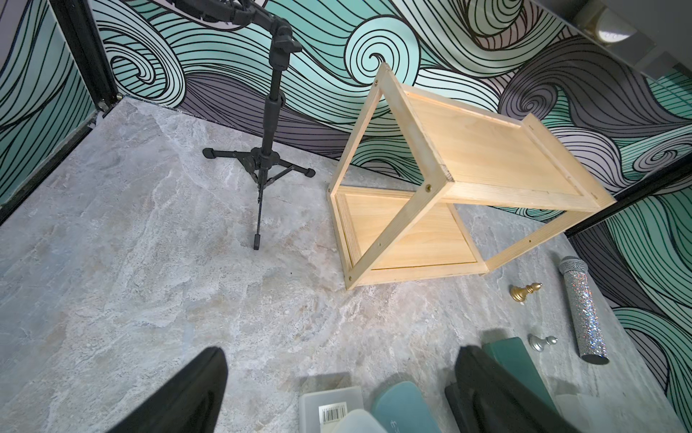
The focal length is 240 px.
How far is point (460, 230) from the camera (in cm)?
51.4
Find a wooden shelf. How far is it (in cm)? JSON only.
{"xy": [468, 167], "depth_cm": 26.2}
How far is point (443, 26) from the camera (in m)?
0.382
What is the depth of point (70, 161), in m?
0.329
